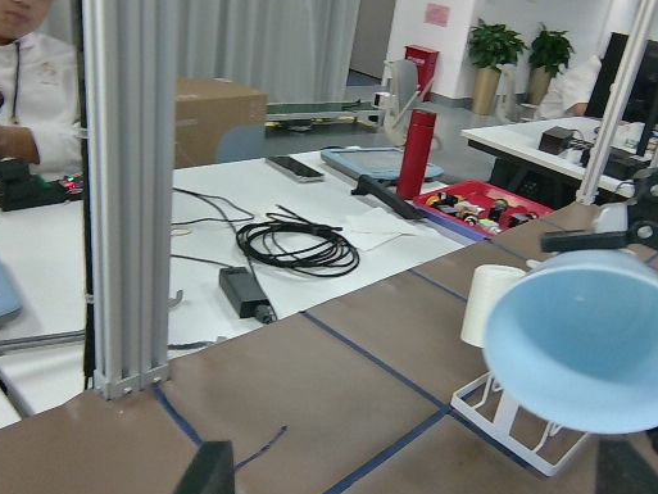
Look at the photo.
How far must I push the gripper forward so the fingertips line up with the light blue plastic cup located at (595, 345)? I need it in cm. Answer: 12.2 centimeters.
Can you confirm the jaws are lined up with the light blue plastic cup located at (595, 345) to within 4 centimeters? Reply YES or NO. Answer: NO.
